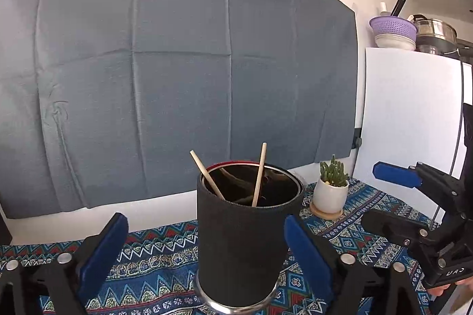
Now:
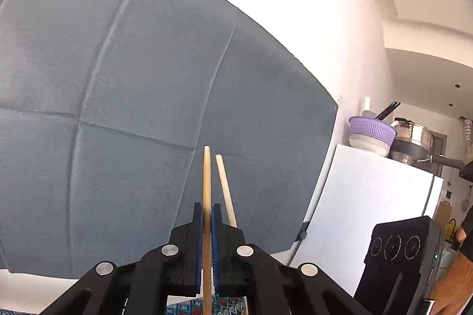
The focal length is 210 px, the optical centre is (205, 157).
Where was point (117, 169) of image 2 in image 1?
[172, 83]
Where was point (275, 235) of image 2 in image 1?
[330, 139]
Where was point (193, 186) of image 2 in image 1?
[239, 88]
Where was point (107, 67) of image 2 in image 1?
[142, 12]
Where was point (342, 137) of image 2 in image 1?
[368, 41]
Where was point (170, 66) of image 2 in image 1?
[190, 0]
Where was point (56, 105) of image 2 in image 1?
[111, 47]
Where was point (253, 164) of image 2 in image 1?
[287, 66]
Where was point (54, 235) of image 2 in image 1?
[128, 156]
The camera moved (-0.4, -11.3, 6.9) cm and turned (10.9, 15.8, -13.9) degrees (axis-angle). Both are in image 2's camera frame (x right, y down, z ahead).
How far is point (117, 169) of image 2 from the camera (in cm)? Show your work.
Same point in image 1: (172, 83)
Lens distortion: too large to triangulate
Depth by eye ≈ 30.7 cm
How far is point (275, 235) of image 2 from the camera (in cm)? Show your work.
Same point in image 1: (330, 139)
Lens distortion: too large to triangulate
Depth by eye ≈ 64.9 cm
